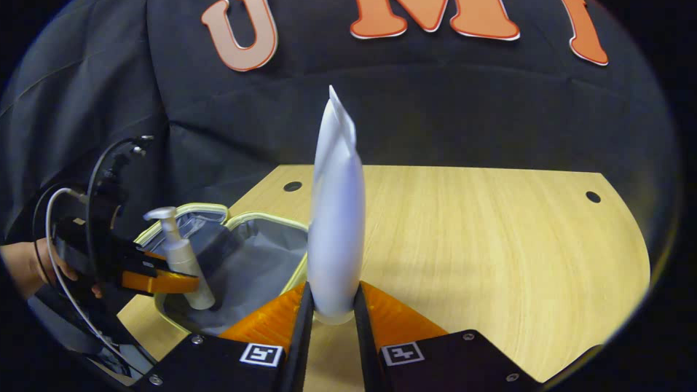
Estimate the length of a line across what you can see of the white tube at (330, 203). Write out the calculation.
Actual size ≈ 2.5 cm
Edge pixels: (311, 202), (365, 206)
Size in the image = √((365 − 311)² + (206 − 202)²) = 54 px
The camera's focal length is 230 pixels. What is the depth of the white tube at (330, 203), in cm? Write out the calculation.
Depth = focal length × actual size ÷ size in the image = 230 × 2.5 ÷ 54 = 10.6 cm
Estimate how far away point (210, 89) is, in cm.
59.2
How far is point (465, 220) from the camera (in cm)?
38.9
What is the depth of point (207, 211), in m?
0.47
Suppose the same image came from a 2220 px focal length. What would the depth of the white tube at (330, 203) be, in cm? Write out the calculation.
Depth = focal length × actual size ÷ size in the image = 2220 × 2.5 ÷ 54 = 102.8 cm
